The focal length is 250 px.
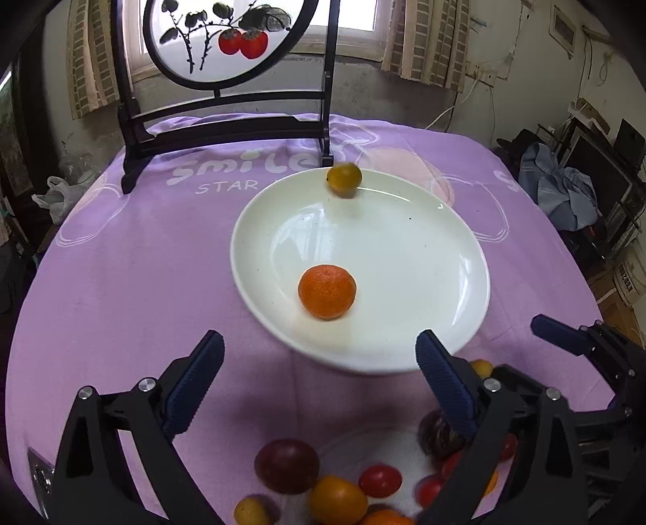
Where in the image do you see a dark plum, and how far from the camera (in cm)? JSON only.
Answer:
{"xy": [288, 465], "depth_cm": 11.0}

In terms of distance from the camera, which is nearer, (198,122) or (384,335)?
(384,335)

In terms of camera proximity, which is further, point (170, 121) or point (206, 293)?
point (170, 121)

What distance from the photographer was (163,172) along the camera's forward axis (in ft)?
1.117

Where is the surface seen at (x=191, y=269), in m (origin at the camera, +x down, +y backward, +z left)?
(0.003, -0.227, 0.128)

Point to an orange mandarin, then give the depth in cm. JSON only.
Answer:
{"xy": [327, 292], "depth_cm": 18.1}

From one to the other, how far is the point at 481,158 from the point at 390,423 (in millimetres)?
547

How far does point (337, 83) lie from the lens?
789 millimetres

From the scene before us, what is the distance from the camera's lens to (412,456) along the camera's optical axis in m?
0.138

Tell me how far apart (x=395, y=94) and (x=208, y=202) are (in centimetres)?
95.0

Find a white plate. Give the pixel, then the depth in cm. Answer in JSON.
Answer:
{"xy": [424, 259], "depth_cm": 25.3}

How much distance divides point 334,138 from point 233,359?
405 mm

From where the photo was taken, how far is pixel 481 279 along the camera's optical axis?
208mm

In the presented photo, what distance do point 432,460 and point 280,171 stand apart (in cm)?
37.7

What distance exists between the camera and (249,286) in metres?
0.190

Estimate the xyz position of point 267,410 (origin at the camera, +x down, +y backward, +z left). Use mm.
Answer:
(106, -158, 38)

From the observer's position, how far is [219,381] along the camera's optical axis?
167 millimetres

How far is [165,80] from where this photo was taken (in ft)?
2.109

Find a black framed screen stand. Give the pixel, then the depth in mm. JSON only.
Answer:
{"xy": [232, 131], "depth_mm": 348}

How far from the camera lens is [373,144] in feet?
1.321

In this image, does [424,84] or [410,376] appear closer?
[410,376]
